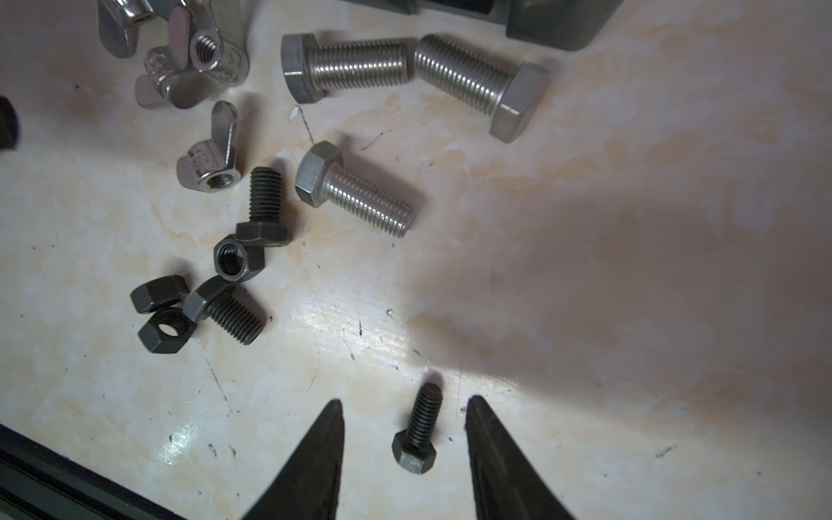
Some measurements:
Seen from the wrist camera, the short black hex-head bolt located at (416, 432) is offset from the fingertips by 0.3 centimeters to the right.
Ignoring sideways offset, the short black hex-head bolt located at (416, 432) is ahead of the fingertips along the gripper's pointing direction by 2.2 centimeters.
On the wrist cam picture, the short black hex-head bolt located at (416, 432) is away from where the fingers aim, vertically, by 3.9 centimeters down.
